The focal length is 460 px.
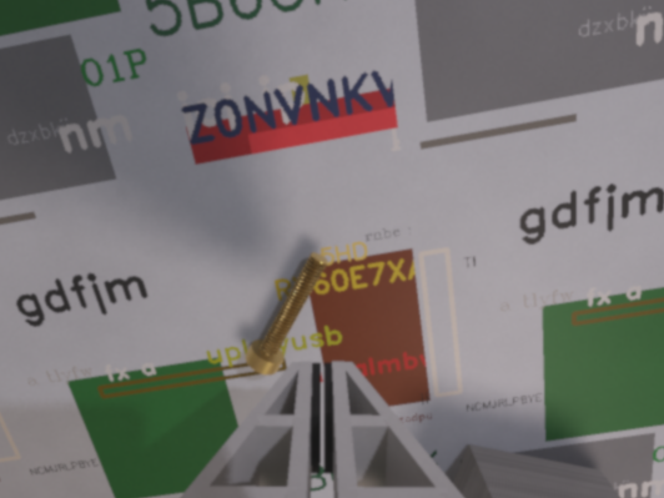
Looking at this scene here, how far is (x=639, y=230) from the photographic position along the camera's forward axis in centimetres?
14.2

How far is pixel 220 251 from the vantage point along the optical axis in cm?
14.0

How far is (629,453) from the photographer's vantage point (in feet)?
0.557

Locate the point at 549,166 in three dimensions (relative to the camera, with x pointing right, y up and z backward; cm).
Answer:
(6.3, 2.4, -13.5)

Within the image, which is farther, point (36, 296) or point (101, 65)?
point (36, 296)

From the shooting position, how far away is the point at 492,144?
0.132 metres

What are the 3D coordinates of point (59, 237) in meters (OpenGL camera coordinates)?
(-0.083, 0.003, -0.137)

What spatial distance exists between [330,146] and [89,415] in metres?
0.124

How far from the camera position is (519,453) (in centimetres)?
16.9

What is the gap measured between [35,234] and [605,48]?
17.1cm

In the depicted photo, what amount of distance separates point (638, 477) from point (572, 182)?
118mm

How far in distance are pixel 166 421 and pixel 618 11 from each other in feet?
0.604

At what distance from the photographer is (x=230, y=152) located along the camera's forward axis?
13.0 centimetres

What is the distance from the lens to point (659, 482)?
17.5cm

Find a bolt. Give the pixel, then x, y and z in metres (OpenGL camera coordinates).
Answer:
(268, 348), at (-0.020, -0.031, -0.142)

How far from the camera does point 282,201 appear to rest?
0.136 metres
